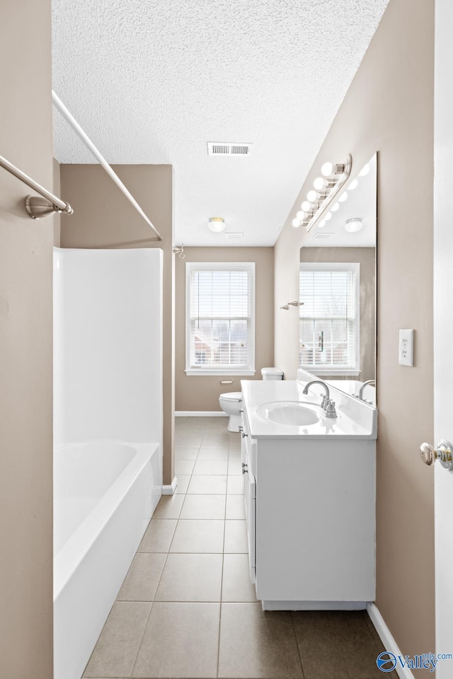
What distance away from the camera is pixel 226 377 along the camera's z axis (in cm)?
534

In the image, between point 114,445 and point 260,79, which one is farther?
point 114,445

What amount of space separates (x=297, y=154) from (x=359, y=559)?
2.46 meters

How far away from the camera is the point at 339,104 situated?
81.2 inches

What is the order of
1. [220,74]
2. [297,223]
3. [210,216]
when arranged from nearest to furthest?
[220,74]
[297,223]
[210,216]

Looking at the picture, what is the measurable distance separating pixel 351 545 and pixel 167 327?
185 cm

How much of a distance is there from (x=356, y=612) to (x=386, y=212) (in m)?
1.69

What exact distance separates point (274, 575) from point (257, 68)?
2.27 metres

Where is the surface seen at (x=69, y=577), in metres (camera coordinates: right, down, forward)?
(-0.52, 0.78, 1.25)

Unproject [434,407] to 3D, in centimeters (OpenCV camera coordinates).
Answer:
(60, 20, 110)

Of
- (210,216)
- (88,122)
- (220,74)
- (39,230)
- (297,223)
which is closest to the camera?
(39,230)

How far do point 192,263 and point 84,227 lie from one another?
2630 millimetres

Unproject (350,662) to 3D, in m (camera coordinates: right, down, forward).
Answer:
(0.46, 1.19, 1.39)

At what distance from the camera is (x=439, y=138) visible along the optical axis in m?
1.05

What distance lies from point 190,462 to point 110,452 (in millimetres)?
1124

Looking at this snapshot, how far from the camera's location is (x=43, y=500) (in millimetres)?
1044

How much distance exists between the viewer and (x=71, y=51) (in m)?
1.70

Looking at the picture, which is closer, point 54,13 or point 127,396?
point 54,13

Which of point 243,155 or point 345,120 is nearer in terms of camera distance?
point 345,120

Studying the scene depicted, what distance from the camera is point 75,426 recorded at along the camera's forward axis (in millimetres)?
2615

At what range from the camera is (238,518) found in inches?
97.7

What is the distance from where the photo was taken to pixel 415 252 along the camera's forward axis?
1253mm

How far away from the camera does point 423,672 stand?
3.84 feet
